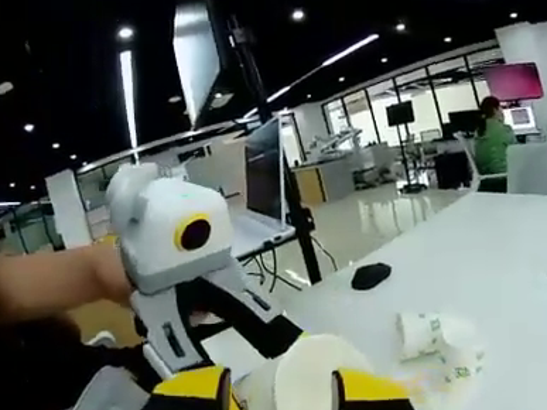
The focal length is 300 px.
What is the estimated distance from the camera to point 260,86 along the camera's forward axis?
29.29 inches

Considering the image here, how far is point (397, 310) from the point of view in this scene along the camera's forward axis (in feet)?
1.591

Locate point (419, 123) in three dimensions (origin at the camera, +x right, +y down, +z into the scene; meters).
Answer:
(2.670, -1.548, 4.907)

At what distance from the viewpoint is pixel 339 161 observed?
507.2 cm

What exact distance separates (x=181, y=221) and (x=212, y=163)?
5.510 m

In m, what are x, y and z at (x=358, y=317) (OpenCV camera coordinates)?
(0.157, 0.206, 0.506)

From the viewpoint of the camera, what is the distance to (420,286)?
0.536 metres

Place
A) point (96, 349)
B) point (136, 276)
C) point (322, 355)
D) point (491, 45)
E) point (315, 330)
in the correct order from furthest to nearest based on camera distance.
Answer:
point (491, 45) > point (96, 349) > point (315, 330) > point (136, 276) > point (322, 355)

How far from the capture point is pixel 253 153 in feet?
2.706

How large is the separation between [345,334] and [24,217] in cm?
668.7

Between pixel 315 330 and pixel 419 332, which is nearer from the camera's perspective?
pixel 419 332

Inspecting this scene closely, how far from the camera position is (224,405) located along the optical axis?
0.080 m

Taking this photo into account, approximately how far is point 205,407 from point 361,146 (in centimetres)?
560.7

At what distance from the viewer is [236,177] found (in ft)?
17.572

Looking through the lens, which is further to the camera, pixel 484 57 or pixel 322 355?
pixel 484 57

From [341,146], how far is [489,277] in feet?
16.714

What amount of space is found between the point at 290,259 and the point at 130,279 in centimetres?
295.9

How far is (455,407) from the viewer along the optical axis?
23.9cm

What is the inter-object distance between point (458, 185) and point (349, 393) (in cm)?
451.2

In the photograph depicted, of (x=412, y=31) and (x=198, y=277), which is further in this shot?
(x=412, y=31)

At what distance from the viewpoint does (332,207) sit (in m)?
4.813

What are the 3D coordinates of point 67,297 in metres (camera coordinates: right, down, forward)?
(-0.212, 0.090, 0.241)

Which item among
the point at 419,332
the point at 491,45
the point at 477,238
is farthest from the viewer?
the point at 491,45
